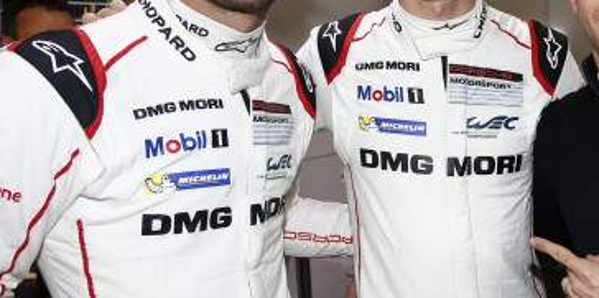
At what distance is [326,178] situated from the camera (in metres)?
4.24

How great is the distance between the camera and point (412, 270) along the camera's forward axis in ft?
5.21

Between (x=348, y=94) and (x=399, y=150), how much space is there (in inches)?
8.2

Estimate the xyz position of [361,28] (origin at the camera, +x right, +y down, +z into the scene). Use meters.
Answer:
(0.16, -0.31, 1.79)

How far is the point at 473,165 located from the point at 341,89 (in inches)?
15.2

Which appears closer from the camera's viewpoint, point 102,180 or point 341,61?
point 102,180

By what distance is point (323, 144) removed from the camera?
4.27 m

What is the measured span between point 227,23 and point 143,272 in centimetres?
50

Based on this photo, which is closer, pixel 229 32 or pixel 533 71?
pixel 229 32

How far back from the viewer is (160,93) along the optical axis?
1.32 m

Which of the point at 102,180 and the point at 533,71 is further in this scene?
the point at 533,71

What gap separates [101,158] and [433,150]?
2.39 ft

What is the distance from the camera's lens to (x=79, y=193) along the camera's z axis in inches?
49.9

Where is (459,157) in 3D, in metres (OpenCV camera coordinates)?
(0.37, 0.02, 1.57)

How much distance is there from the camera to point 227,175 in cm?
134

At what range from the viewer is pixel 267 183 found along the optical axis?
1.42 m

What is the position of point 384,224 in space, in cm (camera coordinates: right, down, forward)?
(20, 18, 163)

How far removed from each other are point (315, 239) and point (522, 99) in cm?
64

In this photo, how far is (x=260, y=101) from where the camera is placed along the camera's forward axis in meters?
1.43

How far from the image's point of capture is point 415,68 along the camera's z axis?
1.64 m

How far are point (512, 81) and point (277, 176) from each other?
64 centimetres
